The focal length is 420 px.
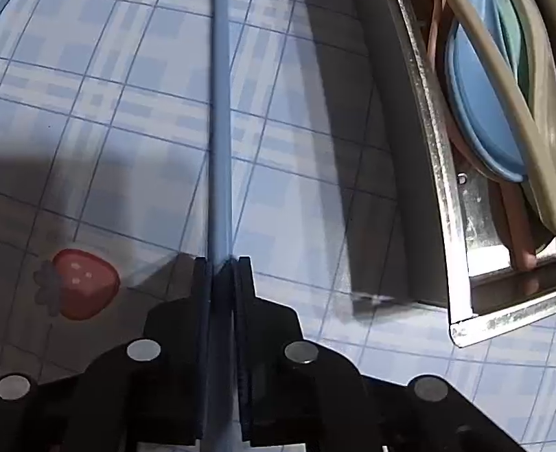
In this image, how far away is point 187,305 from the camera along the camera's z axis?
9.7cm

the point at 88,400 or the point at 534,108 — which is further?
the point at 534,108

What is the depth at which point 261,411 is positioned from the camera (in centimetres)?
7.2

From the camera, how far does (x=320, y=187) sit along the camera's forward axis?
140 millimetres

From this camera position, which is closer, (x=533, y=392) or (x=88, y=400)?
(x=88, y=400)

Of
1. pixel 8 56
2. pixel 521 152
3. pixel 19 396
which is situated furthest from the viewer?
pixel 8 56

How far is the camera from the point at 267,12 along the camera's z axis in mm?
143

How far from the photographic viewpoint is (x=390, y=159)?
5.67 inches

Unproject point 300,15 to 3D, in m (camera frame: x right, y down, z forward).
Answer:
(0.010, -0.078, 0.145)

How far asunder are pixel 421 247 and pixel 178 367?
0.269ft

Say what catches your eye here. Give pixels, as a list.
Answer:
- steel tray [405,99]

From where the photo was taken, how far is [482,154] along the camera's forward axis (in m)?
0.11

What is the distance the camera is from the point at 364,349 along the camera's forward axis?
13.8cm

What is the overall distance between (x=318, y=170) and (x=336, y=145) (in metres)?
0.01

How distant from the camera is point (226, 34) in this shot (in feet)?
0.46

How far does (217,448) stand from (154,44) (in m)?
0.14

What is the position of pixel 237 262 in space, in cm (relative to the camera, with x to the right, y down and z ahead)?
(-1.2, 1.0, 12.1)
